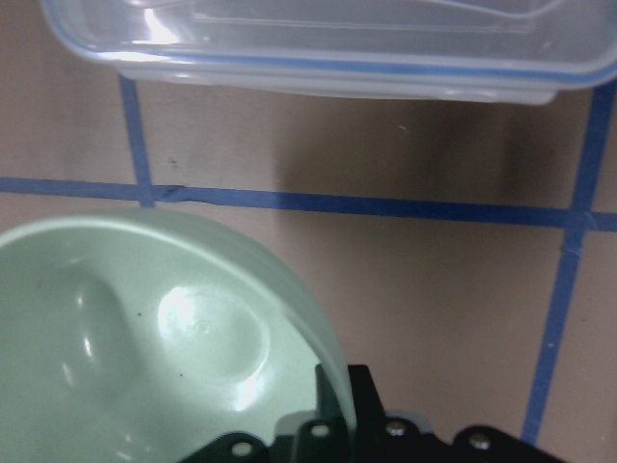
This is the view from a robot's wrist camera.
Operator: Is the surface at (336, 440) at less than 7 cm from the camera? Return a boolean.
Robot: False
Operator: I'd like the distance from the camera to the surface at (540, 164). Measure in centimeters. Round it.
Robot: Approx. 22 cm
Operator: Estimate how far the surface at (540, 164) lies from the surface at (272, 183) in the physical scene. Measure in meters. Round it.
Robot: Approx. 0.14 m
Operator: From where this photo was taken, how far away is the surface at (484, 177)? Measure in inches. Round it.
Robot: Approx. 9 in
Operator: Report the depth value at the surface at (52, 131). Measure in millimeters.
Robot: Approx. 263 mm
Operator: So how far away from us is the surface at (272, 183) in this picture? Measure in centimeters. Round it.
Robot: Approx. 25 cm
